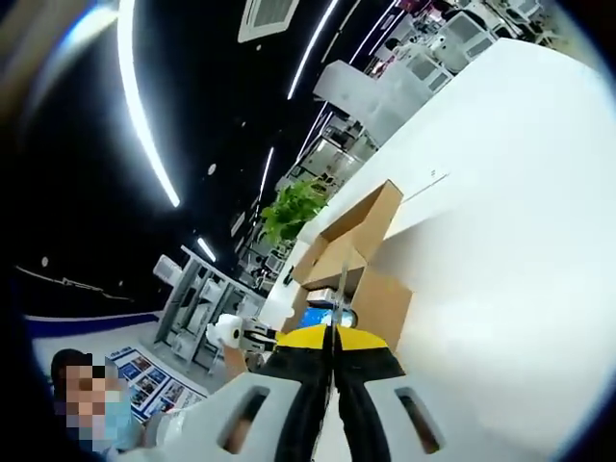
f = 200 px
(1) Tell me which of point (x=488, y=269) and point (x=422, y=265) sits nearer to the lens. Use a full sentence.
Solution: Of point (x=488, y=269) and point (x=422, y=265), the lower depth value goes to point (x=488, y=269).
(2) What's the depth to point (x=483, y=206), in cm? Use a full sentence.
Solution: The photo places point (x=483, y=206) at a depth of 20.1 centimeters.
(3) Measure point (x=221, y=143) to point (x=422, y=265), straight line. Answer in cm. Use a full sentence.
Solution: In the real scene, point (x=221, y=143) and point (x=422, y=265) are separated by 344.1 centimeters, point to point.
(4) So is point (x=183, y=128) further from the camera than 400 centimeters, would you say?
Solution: no
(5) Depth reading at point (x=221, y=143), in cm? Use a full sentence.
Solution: Relative to the camera, point (x=221, y=143) sits at a depth of 276.7 centimeters.
